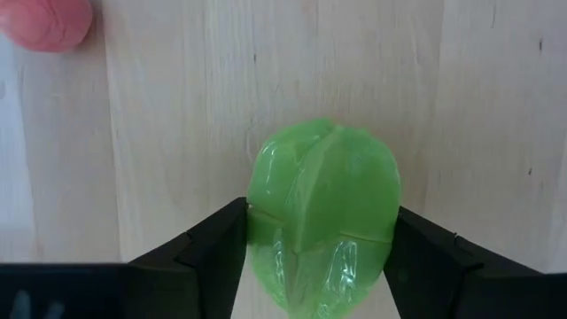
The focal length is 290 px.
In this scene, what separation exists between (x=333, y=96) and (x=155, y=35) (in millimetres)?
79

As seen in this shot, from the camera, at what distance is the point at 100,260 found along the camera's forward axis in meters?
0.14

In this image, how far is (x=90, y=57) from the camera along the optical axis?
125mm

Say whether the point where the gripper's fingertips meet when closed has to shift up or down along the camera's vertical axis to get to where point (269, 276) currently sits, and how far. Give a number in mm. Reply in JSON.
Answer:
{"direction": "down", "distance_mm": 19}

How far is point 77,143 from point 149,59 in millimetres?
53

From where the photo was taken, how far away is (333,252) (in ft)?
0.29

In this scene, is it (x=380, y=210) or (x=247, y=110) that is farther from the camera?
(x=247, y=110)

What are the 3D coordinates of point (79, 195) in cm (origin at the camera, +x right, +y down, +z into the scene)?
(-10.0, 1.6, 13.7)

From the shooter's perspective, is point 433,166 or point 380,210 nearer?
point 380,210

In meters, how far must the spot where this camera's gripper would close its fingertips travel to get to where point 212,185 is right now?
0.05

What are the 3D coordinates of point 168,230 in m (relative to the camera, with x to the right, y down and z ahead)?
(-0.054, 0.032, 0.132)

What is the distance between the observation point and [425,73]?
106 mm

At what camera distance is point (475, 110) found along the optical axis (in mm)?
106

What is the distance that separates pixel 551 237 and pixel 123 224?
180 millimetres

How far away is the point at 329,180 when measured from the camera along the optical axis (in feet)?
0.28

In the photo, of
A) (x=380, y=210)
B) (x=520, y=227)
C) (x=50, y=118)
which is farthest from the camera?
(x=50, y=118)

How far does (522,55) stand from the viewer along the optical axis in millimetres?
101

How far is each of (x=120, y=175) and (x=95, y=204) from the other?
0.069 feet

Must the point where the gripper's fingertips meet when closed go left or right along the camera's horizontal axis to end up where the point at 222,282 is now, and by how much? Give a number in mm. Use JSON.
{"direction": "left", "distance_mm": 27}

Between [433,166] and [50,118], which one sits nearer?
[433,166]

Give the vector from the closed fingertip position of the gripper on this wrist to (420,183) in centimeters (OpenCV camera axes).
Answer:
(4.2, -1.1, 0.2)

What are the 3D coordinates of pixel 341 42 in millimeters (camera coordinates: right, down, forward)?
(21, -46, 109)

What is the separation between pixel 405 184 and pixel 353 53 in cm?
5.5

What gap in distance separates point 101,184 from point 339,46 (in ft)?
0.41

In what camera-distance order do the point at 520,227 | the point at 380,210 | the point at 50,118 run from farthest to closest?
the point at 50,118, the point at 520,227, the point at 380,210

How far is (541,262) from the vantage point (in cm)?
10.9

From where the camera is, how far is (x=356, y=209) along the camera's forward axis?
0.09 metres
